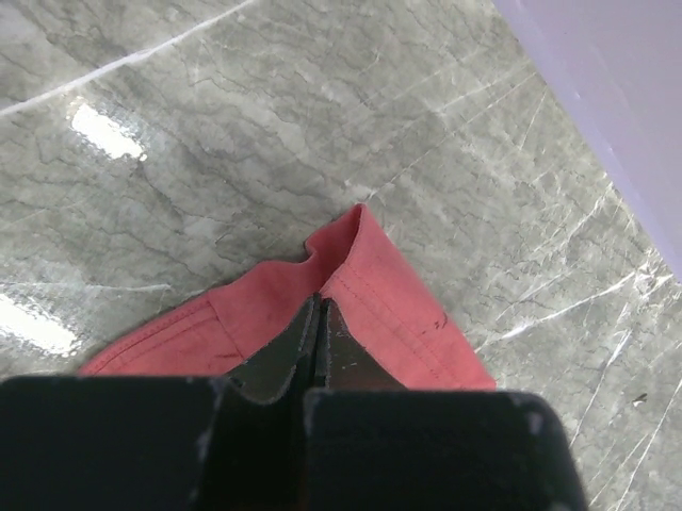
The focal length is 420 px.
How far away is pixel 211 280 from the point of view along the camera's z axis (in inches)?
7.30

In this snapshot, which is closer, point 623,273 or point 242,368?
point 242,368

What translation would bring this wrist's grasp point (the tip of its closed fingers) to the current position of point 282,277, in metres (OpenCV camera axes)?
(-0.020, -0.009, 0.043)

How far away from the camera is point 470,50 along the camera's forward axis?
21.4cm

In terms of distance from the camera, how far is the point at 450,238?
0.758 ft

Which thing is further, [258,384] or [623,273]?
[623,273]

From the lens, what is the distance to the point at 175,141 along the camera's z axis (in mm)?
169

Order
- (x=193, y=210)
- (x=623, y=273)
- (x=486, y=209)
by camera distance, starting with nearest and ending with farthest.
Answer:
(x=193, y=210), (x=486, y=209), (x=623, y=273)

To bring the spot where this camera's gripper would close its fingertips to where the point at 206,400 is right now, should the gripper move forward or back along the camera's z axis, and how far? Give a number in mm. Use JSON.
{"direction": "back", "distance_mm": 116}

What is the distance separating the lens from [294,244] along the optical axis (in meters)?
0.20

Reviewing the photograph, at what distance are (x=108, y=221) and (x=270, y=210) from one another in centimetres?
6.6

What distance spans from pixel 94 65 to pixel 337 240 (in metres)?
0.12

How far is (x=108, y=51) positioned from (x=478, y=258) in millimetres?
204

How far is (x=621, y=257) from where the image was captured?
0.955 feet

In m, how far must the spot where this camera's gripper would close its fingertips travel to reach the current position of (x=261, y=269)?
0.05

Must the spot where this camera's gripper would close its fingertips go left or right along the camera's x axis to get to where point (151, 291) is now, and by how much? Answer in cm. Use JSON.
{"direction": "left", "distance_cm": 7.4}

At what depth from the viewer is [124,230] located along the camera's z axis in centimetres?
16.8

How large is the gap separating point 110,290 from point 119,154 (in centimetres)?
5.5

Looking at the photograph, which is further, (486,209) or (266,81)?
(486,209)

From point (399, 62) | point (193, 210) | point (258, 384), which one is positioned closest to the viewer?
point (258, 384)

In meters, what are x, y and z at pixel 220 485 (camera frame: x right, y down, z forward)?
(-0.011, 0.021, 0.038)

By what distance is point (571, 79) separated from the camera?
0.770 ft

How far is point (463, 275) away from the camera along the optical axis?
0.784 feet

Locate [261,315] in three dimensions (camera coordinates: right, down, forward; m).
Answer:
(-0.035, 0.026, 0.190)

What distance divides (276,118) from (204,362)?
0.368 ft

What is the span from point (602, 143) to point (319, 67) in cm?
19.0

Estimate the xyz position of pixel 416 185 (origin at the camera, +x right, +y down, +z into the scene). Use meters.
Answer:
(0.040, -0.038, 0.217)
